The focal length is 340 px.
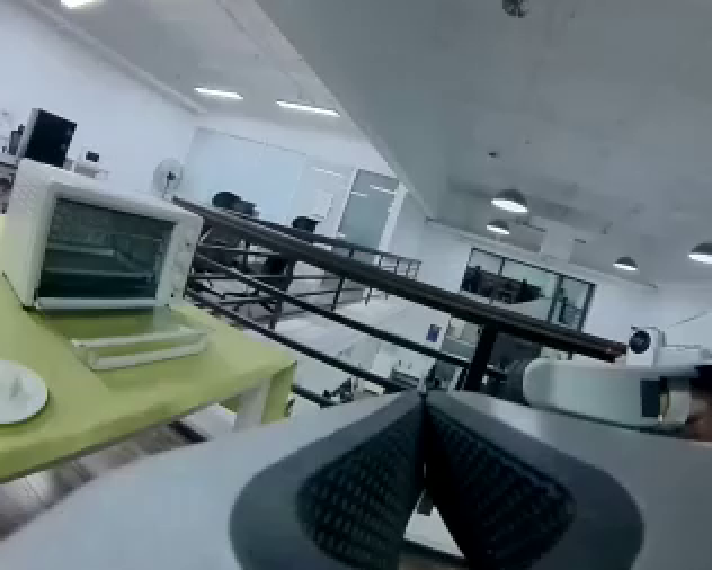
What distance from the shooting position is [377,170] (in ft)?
19.96

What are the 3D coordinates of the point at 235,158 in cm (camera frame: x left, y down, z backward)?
(256.6, -253.3, -673.5)

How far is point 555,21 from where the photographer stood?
211.5cm

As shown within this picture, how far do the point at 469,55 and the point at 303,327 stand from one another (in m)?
3.38

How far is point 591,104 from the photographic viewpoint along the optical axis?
2.96 meters

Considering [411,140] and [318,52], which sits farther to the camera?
[411,140]

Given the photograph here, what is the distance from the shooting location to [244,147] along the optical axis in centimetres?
670.5

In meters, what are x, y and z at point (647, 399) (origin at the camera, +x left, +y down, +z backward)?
(-0.155, 0.071, -0.144)

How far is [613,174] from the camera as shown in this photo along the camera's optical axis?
4.18 meters

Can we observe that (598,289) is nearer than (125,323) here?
No

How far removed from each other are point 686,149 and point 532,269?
14.597 ft

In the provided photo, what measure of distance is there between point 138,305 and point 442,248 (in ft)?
24.09

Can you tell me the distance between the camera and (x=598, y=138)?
11.540ft

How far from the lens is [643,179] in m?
3.93

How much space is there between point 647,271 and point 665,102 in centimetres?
569.9

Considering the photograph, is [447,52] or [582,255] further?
[582,255]

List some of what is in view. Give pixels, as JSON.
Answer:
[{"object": "oven", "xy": [100, 251]}]

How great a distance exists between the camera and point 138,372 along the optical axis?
0.63 m
